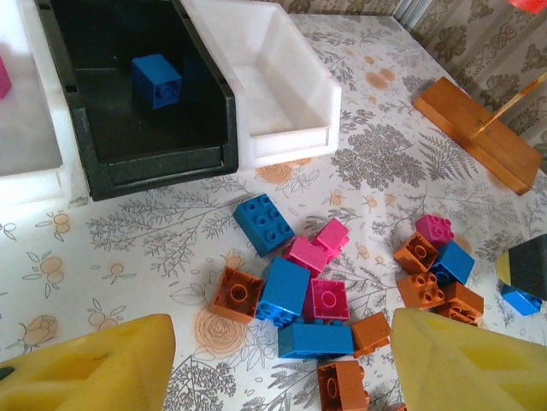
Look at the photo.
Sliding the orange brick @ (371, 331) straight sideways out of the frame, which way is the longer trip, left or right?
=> Left
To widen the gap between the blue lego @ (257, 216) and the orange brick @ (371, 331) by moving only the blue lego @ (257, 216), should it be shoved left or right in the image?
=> Left
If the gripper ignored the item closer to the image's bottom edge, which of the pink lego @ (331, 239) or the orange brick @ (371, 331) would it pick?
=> The pink lego
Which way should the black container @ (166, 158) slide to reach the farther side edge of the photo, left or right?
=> Right
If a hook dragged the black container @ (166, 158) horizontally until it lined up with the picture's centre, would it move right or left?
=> Right
